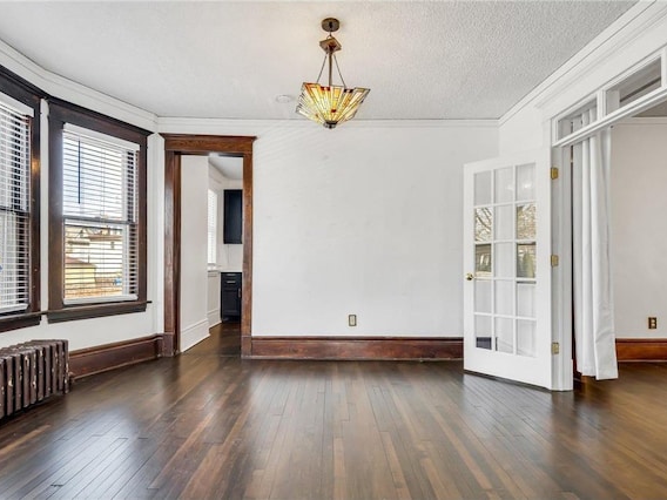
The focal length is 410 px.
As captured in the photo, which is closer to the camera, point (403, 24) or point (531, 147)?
point (403, 24)

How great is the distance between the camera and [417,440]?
251 centimetres

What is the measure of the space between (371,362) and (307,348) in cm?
74

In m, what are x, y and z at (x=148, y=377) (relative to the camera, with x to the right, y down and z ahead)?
(-1.76, 1.21, 3.84)

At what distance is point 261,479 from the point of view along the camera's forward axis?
6.69 ft

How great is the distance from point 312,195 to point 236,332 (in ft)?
9.08

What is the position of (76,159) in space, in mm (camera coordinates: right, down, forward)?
(-2472, -876, 3881)

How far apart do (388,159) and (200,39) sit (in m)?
2.41

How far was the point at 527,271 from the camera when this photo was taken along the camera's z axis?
375 cm

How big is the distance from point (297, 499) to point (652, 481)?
70.0 inches

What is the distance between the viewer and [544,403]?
322 centimetres

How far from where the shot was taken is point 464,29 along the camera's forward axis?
9.36 feet

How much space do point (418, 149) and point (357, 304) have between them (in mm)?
1913

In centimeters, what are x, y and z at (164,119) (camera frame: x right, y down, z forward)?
(-194, -150, 464)

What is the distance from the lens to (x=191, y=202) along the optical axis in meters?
5.15

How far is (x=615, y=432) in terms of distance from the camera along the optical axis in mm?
2671

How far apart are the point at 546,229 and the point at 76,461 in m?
3.80

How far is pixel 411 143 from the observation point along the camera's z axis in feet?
15.4

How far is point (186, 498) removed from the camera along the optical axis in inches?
73.6

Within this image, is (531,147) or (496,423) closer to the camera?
(496,423)
